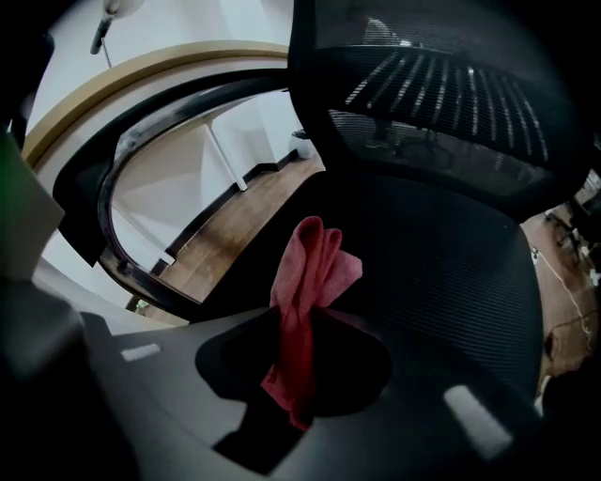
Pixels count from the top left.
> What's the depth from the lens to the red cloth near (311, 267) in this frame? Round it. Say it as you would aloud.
Ten centimetres.
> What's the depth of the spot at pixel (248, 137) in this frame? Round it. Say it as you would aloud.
One hundred fifteen centimetres.
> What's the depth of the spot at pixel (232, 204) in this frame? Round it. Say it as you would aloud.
One hundred nineteen centimetres.
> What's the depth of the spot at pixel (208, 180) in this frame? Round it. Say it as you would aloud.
One hundred three centimetres.
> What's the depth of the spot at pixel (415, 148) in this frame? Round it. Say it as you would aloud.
Sixteen centimetres.
